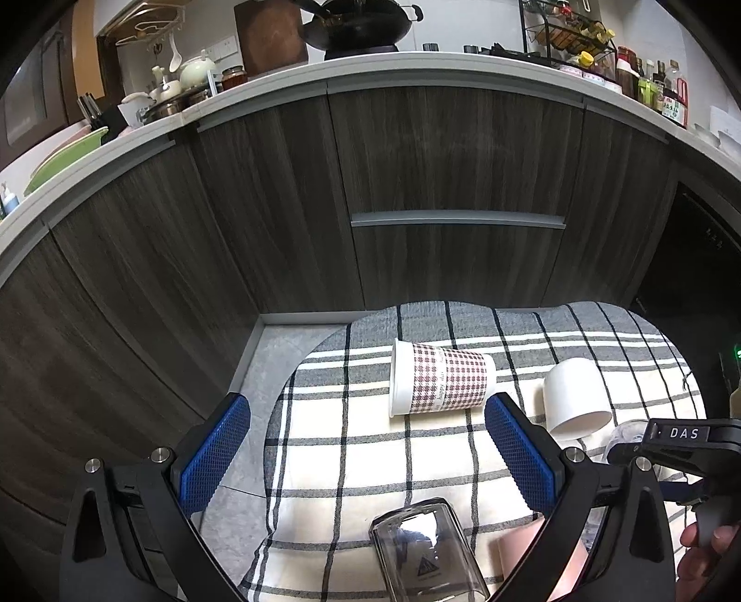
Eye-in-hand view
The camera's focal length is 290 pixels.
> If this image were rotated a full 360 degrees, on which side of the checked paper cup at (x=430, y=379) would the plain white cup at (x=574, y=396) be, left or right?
right
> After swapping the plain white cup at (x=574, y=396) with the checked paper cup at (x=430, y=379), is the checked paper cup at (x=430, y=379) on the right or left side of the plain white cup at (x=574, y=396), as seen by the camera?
right
